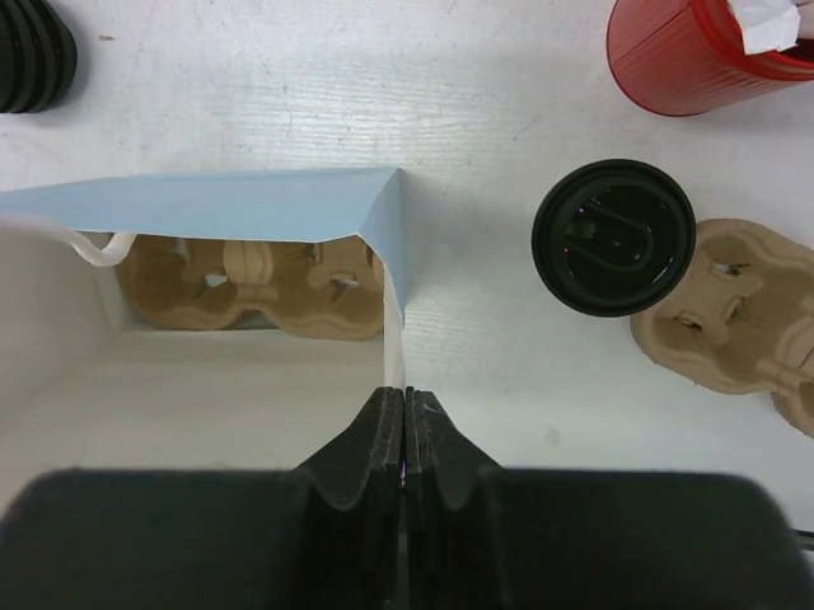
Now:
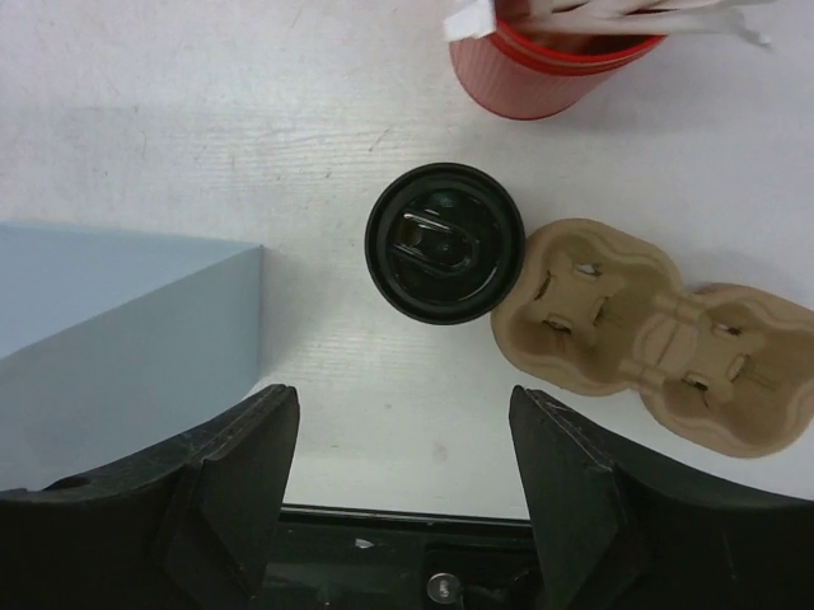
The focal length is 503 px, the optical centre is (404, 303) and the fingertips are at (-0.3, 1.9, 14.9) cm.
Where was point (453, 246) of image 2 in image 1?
[626, 242]
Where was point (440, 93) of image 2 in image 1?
[591, 86]
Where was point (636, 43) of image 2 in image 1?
out of view
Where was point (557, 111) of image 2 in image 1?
[710, 109]
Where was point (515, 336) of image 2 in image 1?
[656, 331]
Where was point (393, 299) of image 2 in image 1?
[557, 289]
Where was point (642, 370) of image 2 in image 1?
[780, 371]
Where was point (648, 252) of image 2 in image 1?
[805, 256]
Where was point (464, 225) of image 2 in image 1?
[642, 223]
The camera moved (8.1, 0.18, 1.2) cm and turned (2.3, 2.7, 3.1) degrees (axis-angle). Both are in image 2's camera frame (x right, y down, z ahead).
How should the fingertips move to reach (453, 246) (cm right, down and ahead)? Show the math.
Same point in image 1: (626, 242)
Lens distortion: small
Corrected for the turn = (626, 242) rotated by (-2.3, -2.7, -3.1) degrees = (594, 252)
Disparity in x = 594 - 453 = 141 px
Pixels from centre = 594 - 404 = 190 px
Depth = (focal length * move right - pixels from centre * move ahead) / disparity = (503 * 8.1 - 190 * 1.2) / 141 = (4074.3 - 228) / 141 = 3846.3 / 141 = 27.3 cm
Right of the camera = (x - centre x) * depth / focal length = (453 - 404) * 27.3 / 503 = 2.7 cm
Down from the camera = (y - centre y) * depth / focal length = (246 - 303) * 27.3 / 503 = -3.1 cm
Offset = (right, down, depth) - fingertips = (2.7, -3.1, 27.3) - (-0.3, 1.9, 14.9) = (3.0, -5.0, 12.4) cm
Would the fingertips close on that exact spot? no
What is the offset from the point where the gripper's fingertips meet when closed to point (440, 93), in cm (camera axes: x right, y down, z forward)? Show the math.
Same point in image 1: (591, 86)
Lens distortion: small
Corrected for the turn = (591, 86) rotated by (-2.3, -2.7, -3.1) degrees = (551, 104)
Disparity in x = 551 - 440 = 111 px
Pixels from centre = 551 - 404 = 147 px
Depth = (focal length * move right - pixels from centre * move ahead) / disparity = (503 * 8.1 - 147 * 1.2) / 111 = (4074.3 - 176.4) / 111 = 3897.9 / 111 = 35.1 cm
Right of the camera = (x - centre x) * depth / focal length = (440 - 404) * 35.1 / 503 = 2.5 cm
Down from the camera = (y - centre y) * depth / focal length = (93 - 303) * 35.1 / 503 = -14.7 cm
Offset = (right, down, depth) - fingertips = (2.5, -14.7, 35.1) - (-0.3, 1.9, 14.9) = (2.8, -16.6, 20.2) cm
Would the fingertips close on that exact spot? no
